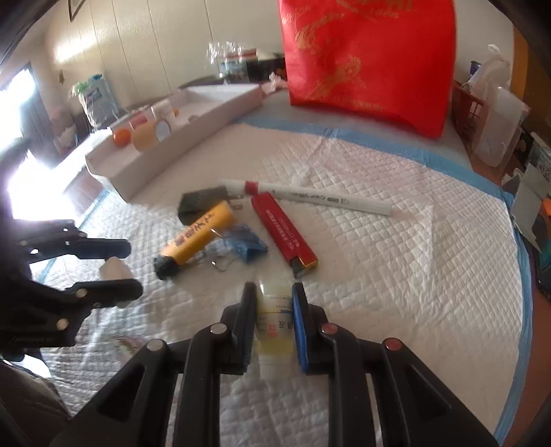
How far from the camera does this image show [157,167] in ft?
0.78

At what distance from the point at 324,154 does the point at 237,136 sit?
126mm

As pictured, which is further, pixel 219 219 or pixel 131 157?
pixel 131 157

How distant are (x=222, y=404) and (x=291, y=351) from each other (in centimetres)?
5.6

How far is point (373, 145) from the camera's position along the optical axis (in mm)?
230

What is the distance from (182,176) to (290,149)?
0.432 feet

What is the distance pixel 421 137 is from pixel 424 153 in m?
0.06

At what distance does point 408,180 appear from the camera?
0.619 feet

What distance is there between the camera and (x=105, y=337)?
0.12m

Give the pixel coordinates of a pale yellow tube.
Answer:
[275, 329]

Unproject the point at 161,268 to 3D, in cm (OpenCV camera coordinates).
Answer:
(-8.4, 2.7, 14.2)

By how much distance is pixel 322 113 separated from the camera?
300 mm

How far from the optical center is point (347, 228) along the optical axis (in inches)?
6.32

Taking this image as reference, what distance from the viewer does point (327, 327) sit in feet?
0.25

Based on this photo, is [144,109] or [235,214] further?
[144,109]

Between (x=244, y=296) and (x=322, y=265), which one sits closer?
(x=244, y=296)

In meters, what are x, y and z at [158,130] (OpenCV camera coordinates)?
(-0.173, -0.154, 0.258)

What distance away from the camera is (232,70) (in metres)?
0.45
